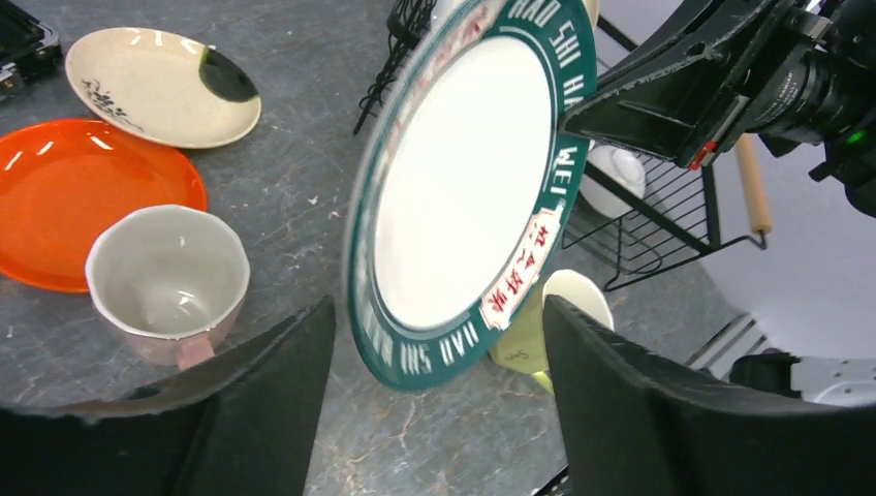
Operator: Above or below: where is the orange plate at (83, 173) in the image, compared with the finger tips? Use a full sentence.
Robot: In the image, the orange plate at (83, 173) is above the finger tips.
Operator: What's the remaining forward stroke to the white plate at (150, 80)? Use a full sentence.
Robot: Ignoring sideways offset, the white plate at (150, 80) is ahead of the fingertips along the tool axis by 30.3 cm.
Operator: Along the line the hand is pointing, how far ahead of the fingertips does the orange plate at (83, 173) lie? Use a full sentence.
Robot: The gripper's remaining advance to be level with the orange plate at (83, 173) is 19.1 cm.
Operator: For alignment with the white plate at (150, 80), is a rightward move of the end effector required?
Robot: no
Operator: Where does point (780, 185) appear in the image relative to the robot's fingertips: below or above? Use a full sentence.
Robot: Point (780, 185) appears above the robot's fingertips in the image.
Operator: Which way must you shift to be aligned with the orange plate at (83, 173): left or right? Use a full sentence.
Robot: In this image, the orange plate at (83, 173) sits on the gripper's left.
